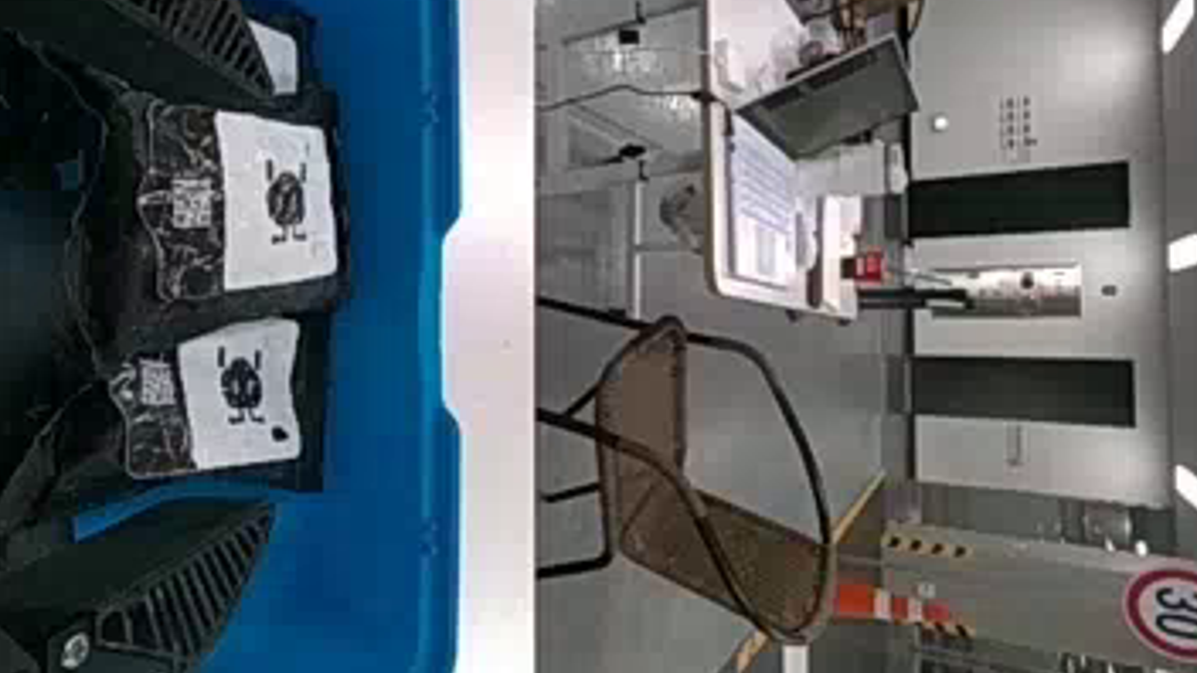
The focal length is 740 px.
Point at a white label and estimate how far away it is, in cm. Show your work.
Location: (273, 154)
Edges: (272, 124), (282, 283)
Size in pixels = sqrt((282 - 272)^2 + (283 - 124)^2) = 159 px
True size: about 5.8 cm
Distance from the camera = focal length * true size / size in pixels = 740 * 5.8 / 159 = 27.0 cm
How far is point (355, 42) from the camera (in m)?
0.325
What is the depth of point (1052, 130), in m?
8.188
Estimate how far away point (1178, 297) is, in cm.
734.4
